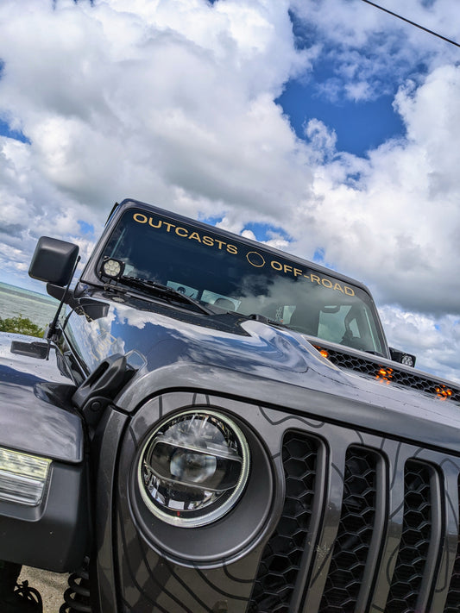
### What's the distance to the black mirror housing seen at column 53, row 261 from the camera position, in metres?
3.08

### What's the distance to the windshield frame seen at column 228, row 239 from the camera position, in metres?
3.51

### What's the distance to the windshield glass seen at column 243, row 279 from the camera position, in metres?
3.36

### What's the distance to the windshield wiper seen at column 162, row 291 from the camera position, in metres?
2.86

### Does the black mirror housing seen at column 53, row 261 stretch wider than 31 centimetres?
no

